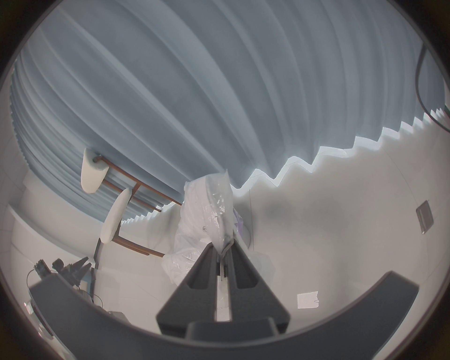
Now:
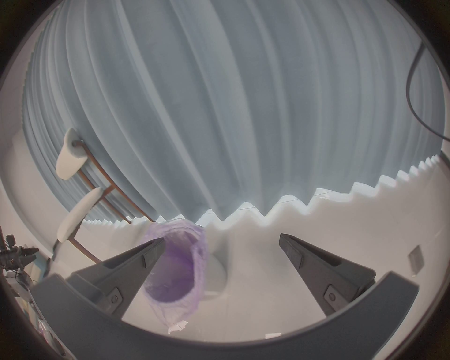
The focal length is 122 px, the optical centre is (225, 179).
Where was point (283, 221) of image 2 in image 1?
[292, 181]
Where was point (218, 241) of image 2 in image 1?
[238, 207]
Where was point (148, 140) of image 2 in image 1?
[160, 137]
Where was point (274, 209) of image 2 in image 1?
[282, 171]
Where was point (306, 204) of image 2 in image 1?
[311, 163]
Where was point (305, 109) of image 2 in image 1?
[288, 79]
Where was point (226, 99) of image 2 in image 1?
[216, 88]
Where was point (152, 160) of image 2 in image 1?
[168, 152]
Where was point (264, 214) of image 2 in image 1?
[273, 178]
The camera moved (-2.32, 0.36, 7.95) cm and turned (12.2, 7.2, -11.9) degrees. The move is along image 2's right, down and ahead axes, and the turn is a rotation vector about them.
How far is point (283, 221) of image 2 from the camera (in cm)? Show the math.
Match in image 1: (292, 181)
Lens distortion: too large to triangulate
Depth ≈ 50.2 cm
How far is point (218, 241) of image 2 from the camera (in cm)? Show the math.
Match in image 1: (238, 207)
Lens distortion: small
With the camera's turn undone = (238, 207) rotated by (-12.2, -7.2, 11.9) degrees = (214, 237)
Shift in x = 214 - 218 = -4 px, too small to triangulate
Depth ≈ 54.2 cm
